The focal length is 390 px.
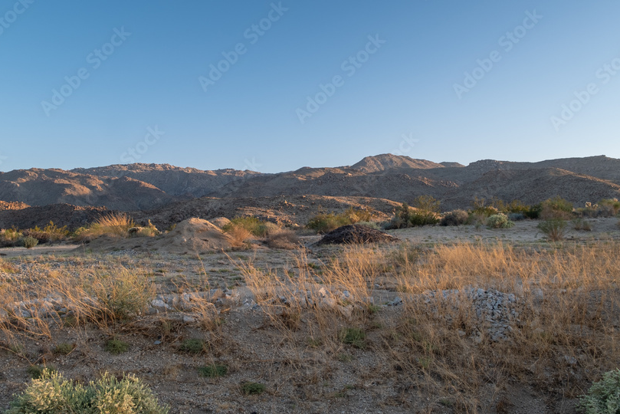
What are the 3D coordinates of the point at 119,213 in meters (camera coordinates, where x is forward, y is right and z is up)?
(30.02, -15.13, -0.53)

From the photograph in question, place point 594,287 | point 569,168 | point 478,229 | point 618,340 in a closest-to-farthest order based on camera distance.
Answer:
point 618,340
point 594,287
point 478,229
point 569,168

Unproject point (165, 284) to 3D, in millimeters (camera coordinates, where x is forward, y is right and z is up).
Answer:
(6853, -2600, -1392)

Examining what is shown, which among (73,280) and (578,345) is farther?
(73,280)

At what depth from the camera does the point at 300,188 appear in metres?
64.3

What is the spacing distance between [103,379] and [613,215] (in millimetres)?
24893

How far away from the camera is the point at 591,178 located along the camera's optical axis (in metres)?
45.4

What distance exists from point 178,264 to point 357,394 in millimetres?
7165

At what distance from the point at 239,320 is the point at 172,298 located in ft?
3.59

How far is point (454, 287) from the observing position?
574 centimetres

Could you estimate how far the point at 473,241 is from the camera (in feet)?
41.6

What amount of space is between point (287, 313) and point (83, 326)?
2.42 meters

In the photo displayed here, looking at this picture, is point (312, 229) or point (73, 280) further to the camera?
point (312, 229)

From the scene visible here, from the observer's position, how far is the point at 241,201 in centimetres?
3748

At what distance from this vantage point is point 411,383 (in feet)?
12.3

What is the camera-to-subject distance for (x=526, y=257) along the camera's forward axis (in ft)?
27.7

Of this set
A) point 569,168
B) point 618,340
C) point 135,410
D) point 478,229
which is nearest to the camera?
point 135,410

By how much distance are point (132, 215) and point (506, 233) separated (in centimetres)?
2894

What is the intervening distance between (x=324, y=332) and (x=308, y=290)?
3.17ft

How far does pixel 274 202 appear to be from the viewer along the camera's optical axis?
1506 inches

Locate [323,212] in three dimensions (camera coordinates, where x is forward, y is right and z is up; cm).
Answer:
(3103, 97, -46)

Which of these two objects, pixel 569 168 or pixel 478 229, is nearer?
pixel 478 229

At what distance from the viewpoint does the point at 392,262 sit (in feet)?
28.6
